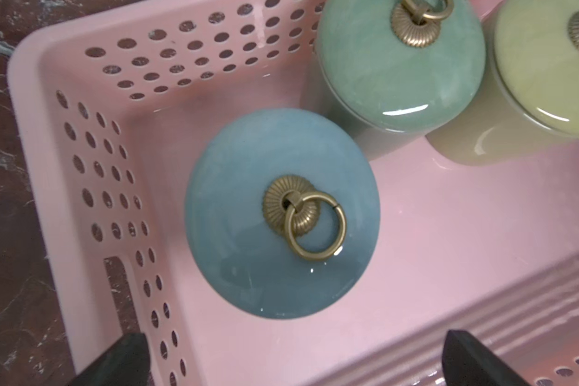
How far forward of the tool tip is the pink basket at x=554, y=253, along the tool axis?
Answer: The forward offset of the pink basket at x=554, y=253 from the gripper's fingertips along the approach axis is 11 cm.
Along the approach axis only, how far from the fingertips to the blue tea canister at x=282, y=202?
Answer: The along-axis distance from the fingertips to the blue tea canister at x=282, y=202 works out to 3 cm.
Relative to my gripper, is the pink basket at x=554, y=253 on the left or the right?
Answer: With the gripper as reference, the pink basket at x=554, y=253 sits to the right.
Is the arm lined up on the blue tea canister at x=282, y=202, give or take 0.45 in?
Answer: No
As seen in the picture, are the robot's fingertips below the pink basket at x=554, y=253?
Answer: Yes.
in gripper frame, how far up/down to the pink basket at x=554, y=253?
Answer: The up/down offset of the pink basket at x=554, y=253 from the tool axis, in the end effector's frame, is 6 cm down.
